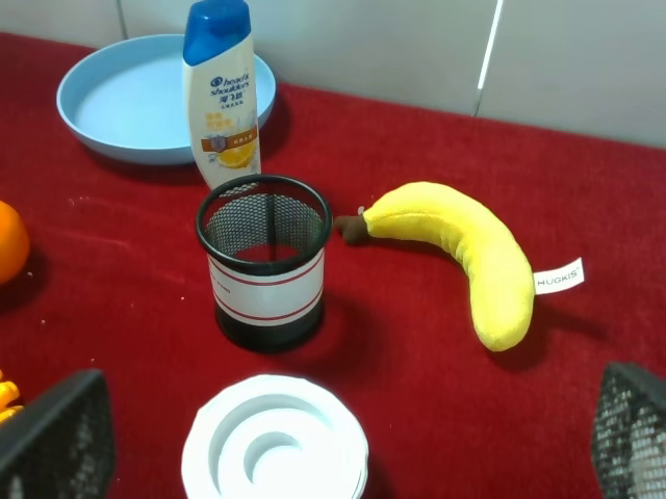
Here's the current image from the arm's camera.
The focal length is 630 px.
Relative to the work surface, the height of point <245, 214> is 0.064 m.
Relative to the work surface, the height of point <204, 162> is 0.037 m.
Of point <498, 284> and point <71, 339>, point <498, 284> is higher.
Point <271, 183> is 0.088 m above the work surface.
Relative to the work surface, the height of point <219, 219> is 0.072 m.
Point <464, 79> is 0.034 m above the work surface.
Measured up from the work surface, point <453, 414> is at 0.000 m.
